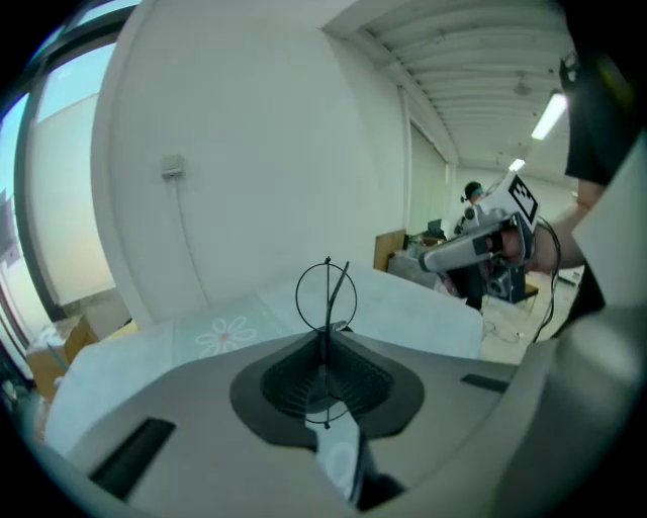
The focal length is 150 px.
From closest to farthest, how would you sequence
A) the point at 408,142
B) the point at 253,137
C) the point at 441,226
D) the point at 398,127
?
the point at 253,137
the point at 398,127
the point at 408,142
the point at 441,226

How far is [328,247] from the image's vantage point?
1016mm

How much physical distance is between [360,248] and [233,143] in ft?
3.619

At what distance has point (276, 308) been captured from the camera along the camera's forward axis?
42.3 centimetres

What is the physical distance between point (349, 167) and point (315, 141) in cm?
30.1

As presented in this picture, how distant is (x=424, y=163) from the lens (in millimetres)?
2133

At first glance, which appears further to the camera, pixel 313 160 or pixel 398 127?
pixel 398 127

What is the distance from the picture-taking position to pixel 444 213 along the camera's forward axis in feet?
12.344

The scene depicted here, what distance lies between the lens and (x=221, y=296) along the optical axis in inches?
25.92

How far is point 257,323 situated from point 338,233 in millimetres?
810

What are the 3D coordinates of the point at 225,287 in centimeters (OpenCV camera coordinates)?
(-47.7, 14.0, 66.2)

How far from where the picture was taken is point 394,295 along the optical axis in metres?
0.454

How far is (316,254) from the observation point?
972mm

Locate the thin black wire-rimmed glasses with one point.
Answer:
[326,305]

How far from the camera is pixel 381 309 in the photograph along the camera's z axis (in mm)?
400

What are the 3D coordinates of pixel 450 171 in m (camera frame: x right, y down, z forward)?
(3.745, -2.605, 3.384)

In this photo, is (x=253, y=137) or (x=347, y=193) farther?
(x=347, y=193)

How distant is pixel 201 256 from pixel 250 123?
0.633 metres
